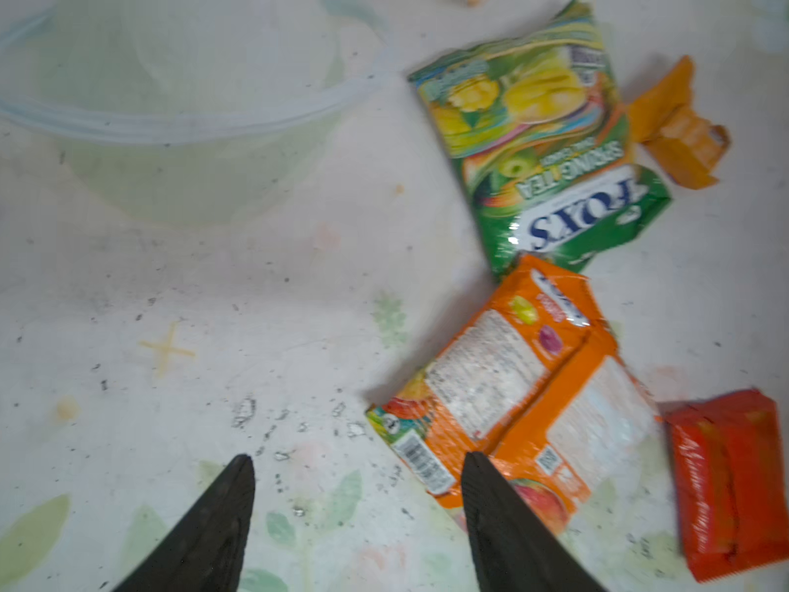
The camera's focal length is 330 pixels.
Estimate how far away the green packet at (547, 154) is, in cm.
20.9
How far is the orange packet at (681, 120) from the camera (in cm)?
22.9
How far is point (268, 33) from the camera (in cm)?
23.2
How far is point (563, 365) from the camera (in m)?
0.195
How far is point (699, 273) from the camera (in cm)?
24.4
